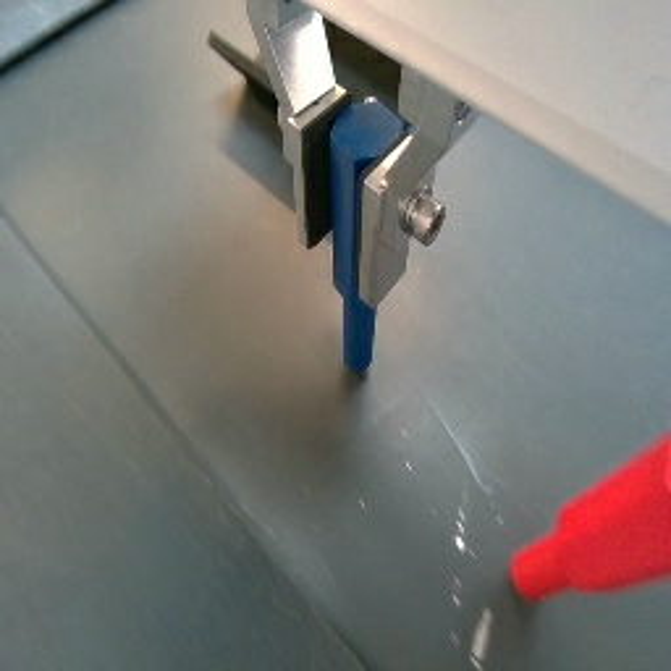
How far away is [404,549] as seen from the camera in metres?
0.177

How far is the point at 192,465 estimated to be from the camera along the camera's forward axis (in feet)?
0.598

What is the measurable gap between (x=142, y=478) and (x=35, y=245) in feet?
0.498

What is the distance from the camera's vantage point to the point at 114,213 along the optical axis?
25.7 cm

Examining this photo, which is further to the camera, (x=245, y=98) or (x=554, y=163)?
(x=245, y=98)

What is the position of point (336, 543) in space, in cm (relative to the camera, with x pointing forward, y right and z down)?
(17.8, 0.4, 6.9)

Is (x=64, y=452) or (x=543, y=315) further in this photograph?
(x=543, y=315)

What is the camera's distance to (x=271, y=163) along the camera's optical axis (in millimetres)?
273

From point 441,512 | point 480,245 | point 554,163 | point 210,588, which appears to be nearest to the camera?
point 210,588

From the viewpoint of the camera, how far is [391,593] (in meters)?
0.170

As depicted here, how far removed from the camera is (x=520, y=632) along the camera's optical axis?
0.164 metres

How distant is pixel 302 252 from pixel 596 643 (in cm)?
19.6

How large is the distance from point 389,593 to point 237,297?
5.42 inches

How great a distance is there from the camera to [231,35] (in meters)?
0.334

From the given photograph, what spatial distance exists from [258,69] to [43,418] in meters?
0.190

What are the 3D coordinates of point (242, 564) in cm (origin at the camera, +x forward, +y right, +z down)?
(16.2, -3.4, 6.9)

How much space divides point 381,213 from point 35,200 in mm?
254

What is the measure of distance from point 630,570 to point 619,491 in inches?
0.61

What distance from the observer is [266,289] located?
233 millimetres

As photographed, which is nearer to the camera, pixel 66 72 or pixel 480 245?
pixel 480 245

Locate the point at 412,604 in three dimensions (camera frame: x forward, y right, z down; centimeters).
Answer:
(16.9, 3.5, 8.4)

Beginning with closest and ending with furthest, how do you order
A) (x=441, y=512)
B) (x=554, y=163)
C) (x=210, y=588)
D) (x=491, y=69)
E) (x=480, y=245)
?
(x=491, y=69) → (x=210, y=588) → (x=441, y=512) → (x=480, y=245) → (x=554, y=163)

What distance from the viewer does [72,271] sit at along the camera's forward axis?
0.239 metres
